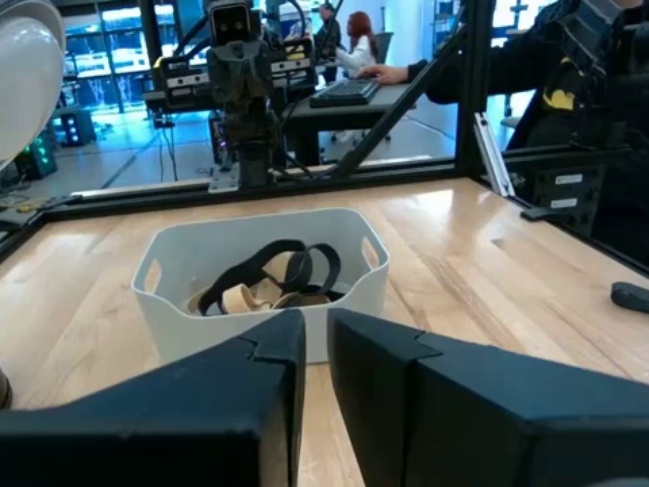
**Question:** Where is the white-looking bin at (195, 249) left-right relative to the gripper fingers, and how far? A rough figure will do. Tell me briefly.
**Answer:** Something like 85mm to the left.

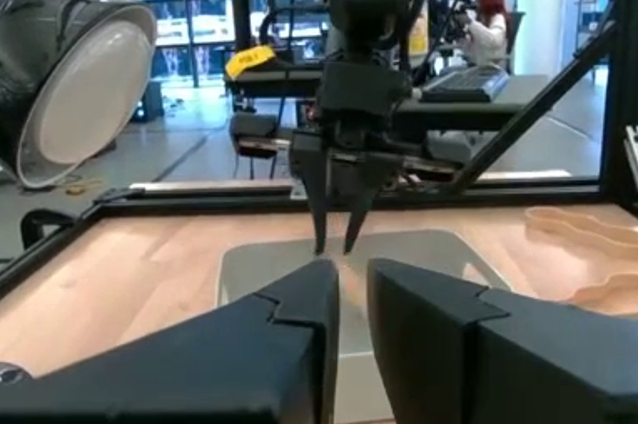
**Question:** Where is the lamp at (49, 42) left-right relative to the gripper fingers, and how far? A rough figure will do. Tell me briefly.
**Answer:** Something like 142mm to the left.

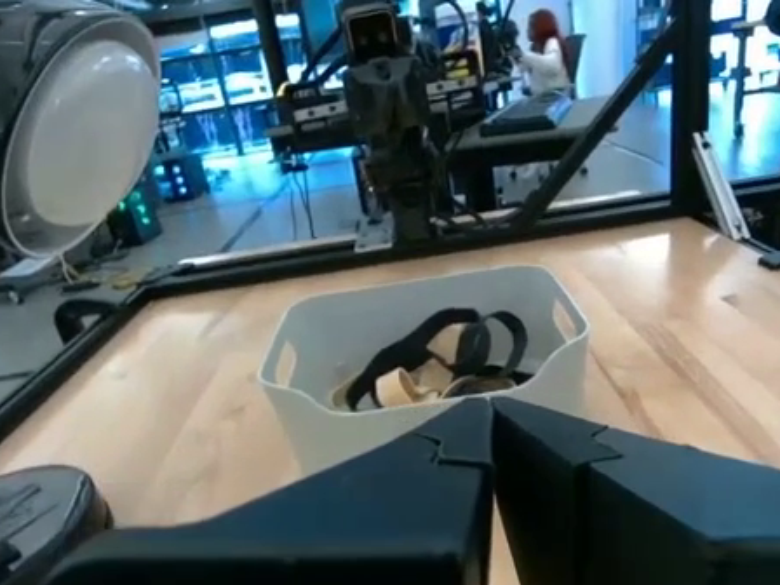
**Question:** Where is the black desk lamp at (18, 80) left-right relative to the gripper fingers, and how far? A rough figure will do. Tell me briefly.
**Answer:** Something like 186mm to the left.

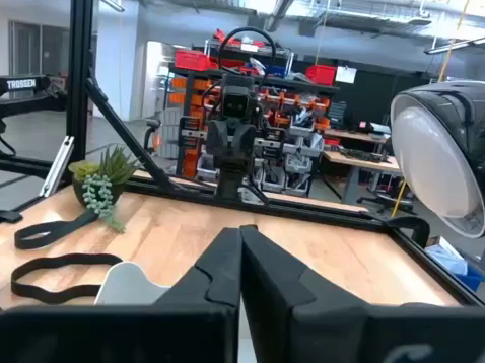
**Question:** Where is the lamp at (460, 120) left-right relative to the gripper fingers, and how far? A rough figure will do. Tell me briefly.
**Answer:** Something like 169mm to the right.

